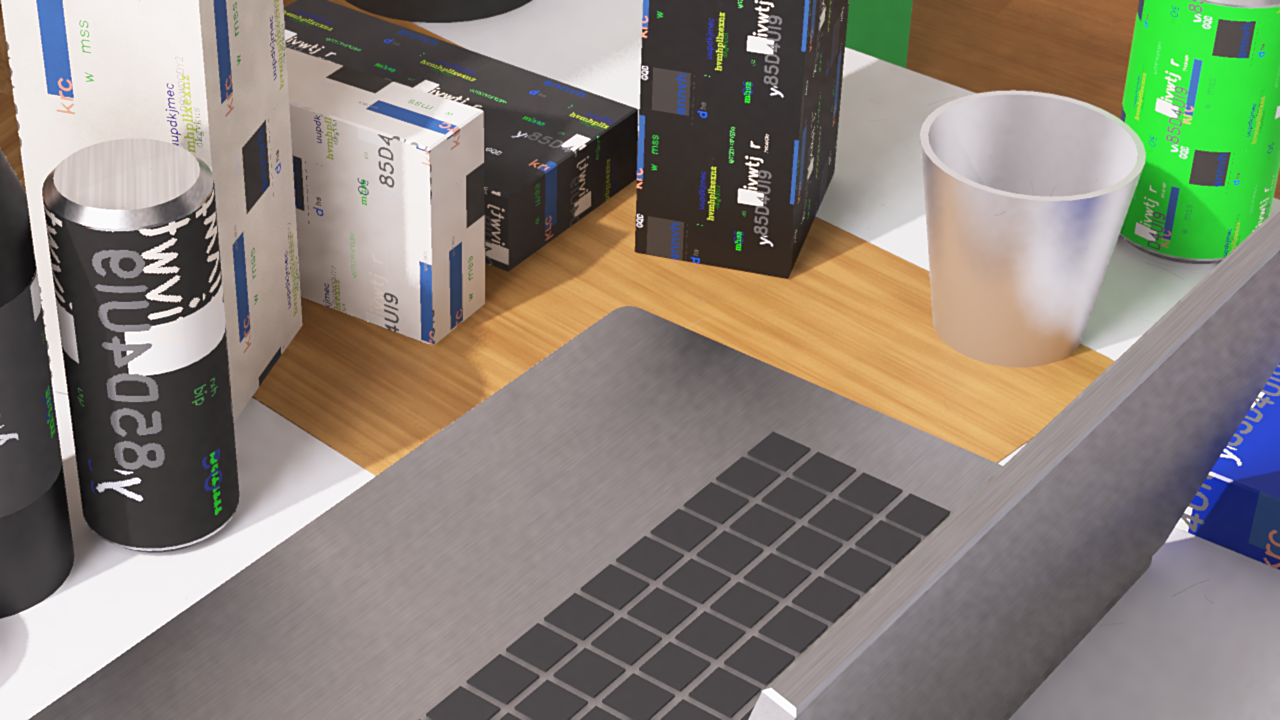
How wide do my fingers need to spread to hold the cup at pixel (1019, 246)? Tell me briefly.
Looks like 7.3 cm.

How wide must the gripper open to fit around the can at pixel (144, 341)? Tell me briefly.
About 5.2 cm, judging by the image.

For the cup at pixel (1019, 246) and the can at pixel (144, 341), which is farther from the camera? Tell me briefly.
The cup lies farther out.

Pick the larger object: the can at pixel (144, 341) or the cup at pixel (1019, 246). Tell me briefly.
It'd be the can.

